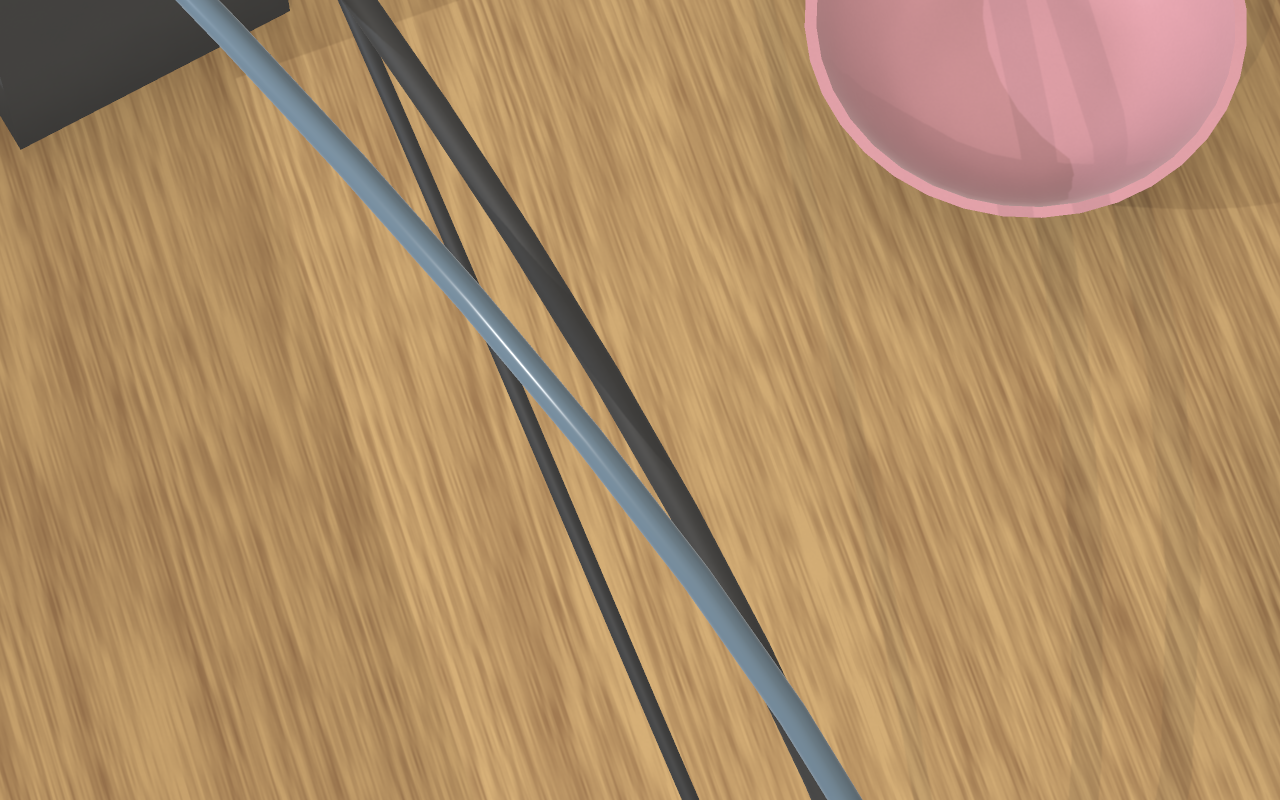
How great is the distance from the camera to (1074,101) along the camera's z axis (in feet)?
4.127

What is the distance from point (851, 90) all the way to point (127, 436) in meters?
0.204

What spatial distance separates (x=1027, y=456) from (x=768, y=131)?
0.112 meters

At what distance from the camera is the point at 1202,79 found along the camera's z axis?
124.3 cm

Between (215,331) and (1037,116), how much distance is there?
0.219 metres

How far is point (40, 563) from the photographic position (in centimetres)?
121.3

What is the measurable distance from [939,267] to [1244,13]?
3.98 inches

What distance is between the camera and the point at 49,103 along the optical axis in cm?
124.5

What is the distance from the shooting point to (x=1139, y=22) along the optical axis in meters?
1.265

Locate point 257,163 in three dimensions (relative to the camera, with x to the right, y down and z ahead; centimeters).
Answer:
(-9.9, -6.1, 125.7)

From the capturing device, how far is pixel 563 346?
4.055 ft

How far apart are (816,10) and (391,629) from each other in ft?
0.631

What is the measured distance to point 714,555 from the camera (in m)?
0.943

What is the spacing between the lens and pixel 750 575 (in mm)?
1211

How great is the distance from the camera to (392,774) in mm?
1190

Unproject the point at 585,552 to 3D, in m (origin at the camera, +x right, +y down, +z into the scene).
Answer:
(-0.011, 0.031, 0.999)

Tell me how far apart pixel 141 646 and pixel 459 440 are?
0.314 ft

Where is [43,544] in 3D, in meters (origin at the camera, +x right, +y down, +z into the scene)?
(-0.149, 0.036, 1.215)
